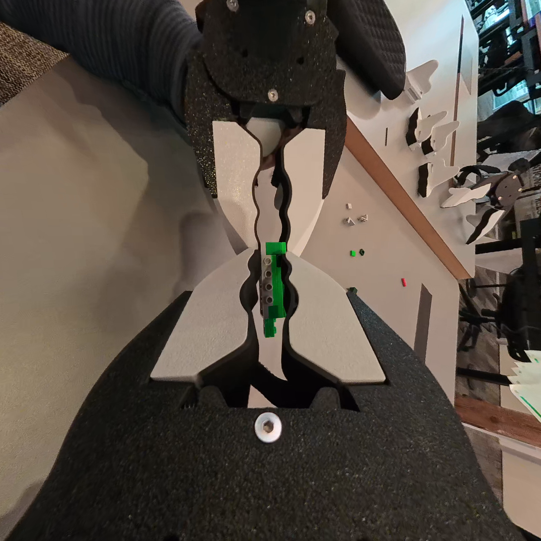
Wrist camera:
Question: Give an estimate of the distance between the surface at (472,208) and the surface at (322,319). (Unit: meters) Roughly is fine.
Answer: 0.77 meters

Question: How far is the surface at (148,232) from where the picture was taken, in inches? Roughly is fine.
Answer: 8 inches

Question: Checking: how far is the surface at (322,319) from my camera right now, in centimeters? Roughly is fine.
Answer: 8 centimeters

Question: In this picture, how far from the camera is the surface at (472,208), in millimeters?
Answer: 614 millimeters

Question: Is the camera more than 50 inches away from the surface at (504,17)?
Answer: yes

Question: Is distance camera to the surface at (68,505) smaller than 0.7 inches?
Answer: no

